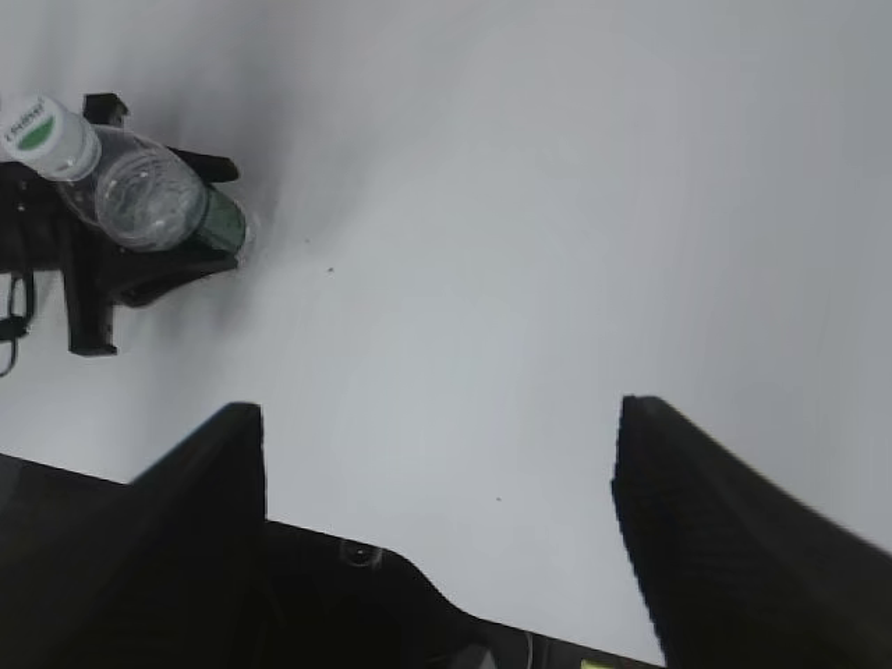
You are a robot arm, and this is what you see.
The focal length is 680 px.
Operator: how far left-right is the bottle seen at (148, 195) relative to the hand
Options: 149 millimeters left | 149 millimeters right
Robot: 149 millimeters left
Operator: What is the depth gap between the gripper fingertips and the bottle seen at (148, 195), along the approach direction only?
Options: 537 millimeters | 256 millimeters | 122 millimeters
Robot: 256 millimeters
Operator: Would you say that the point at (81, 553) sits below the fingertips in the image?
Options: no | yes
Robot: yes
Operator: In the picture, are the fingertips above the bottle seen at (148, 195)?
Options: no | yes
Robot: no
